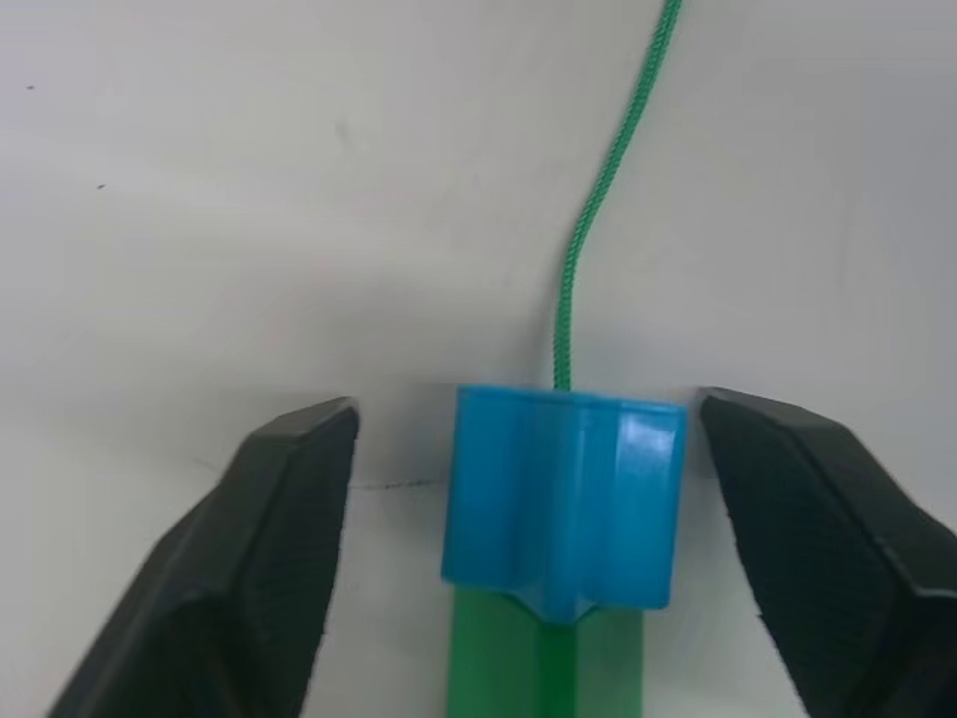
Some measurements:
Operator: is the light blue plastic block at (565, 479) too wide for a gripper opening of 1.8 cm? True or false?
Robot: true
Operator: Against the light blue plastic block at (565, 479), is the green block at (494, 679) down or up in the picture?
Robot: down
